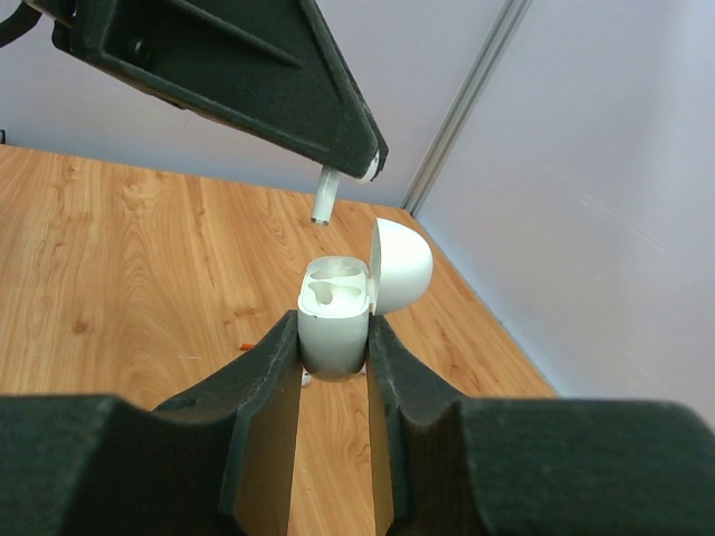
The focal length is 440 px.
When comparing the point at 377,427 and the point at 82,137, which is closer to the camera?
the point at 377,427

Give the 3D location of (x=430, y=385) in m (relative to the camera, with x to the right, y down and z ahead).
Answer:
(0.015, 0.024, 0.085)

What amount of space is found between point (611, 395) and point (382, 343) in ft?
2.006

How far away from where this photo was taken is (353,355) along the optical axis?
123 mm

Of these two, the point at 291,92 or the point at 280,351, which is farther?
the point at 291,92

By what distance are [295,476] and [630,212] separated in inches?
21.25

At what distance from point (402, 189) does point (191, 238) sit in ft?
1.662

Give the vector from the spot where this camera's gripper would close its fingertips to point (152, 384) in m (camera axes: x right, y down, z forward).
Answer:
(-0.178, 0.090, 0.246)

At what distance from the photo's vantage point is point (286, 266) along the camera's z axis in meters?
0.623

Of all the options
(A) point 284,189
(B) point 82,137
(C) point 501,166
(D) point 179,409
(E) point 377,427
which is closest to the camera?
(D) point 179,409

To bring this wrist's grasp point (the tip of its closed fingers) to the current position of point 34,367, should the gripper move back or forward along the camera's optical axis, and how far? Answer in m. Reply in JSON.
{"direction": "forward", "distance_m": 0.216}

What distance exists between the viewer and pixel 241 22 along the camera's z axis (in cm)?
12.1

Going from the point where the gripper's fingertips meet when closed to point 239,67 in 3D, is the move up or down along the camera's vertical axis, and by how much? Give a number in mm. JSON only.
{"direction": "up", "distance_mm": 77}

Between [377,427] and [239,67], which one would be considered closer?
[377,427]

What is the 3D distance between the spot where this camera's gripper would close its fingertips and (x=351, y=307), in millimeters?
30

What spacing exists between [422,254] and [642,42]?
663mm

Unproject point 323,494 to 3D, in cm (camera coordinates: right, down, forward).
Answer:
(-2.7, 19.9, 37.5)

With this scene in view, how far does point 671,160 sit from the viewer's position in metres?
0.547

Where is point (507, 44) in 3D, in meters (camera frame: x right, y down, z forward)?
(0.279, -0.402, 0.782)

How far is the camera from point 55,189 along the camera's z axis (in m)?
0.560

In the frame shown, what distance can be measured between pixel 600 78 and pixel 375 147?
65.9cm

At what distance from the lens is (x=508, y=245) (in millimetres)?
752

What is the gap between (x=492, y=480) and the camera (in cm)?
3.1

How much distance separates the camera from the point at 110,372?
1.275 feet

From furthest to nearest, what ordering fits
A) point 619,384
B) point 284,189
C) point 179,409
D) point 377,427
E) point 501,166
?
point 284,189, point 501,166, point 619,384, point 377,427, point 179,409

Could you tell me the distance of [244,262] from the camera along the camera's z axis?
1.934 ft
